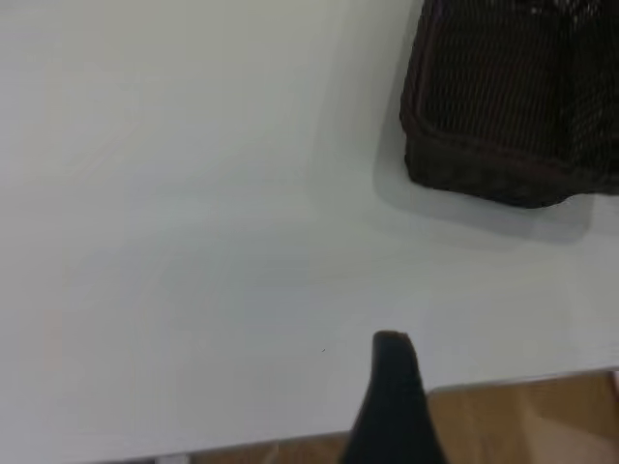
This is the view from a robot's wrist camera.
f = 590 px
closer to viewer the surface at (x=181, y=375) vs the surface at (x=503, y=420): The surface at (x=181, y=375).
nearest to cam (the surface at (x=507, y=405)|the surface at (x=337, y=329)): The surface at (x=337, y=329).
estimated depth of the surface at (x=521, y=374): 486 millimetres.
Distance (the surface at (x=230, y=434), the surface at (x=27, y=384)): 165 millimetres.
depth at the surface at (x=230, y=434): 458 millimetres.
the surface at (x=27, y=384) distance from lens: 469 millimetres.
